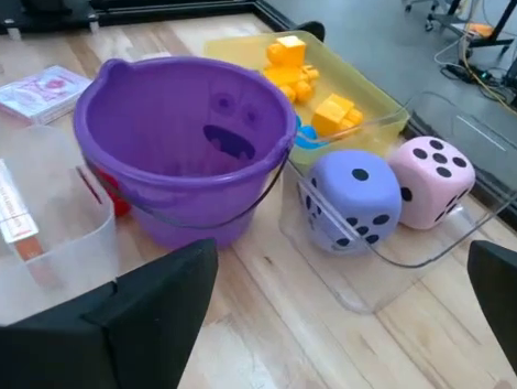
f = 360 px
Does moving the pink die @ (435, 172) a short way to the left in the image take it farther from the purple die @ (351, 177)?
Answer: No.
Rotate this picture by 180°. Which side is the purple die @ (351, 177) on relative to the pink die @ (435, 172), right or left?
Answer: Right.
